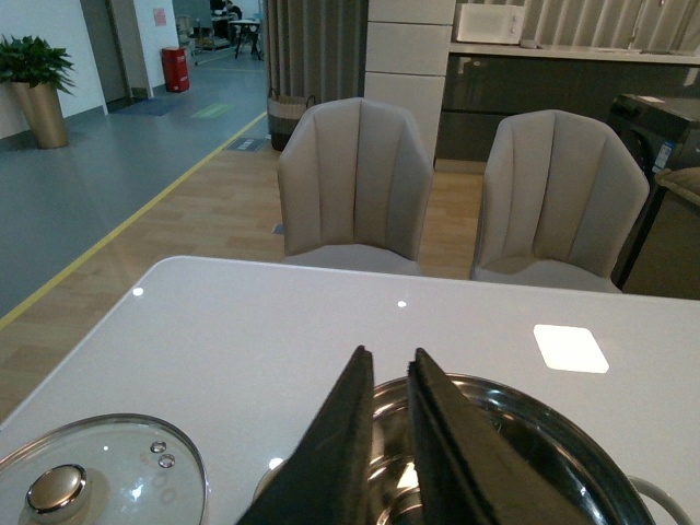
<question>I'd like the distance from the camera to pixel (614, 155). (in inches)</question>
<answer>47.3 inches</answer>
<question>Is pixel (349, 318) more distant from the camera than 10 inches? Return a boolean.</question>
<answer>true</answer>
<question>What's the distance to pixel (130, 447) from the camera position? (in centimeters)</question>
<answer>47.7 centimeters</answer>
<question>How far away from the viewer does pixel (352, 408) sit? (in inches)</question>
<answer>3.0 inches</answer>
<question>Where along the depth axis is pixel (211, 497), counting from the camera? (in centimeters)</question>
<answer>43.8 centimeters</answer>
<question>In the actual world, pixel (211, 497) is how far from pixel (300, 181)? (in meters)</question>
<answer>1.055 meters</answer>
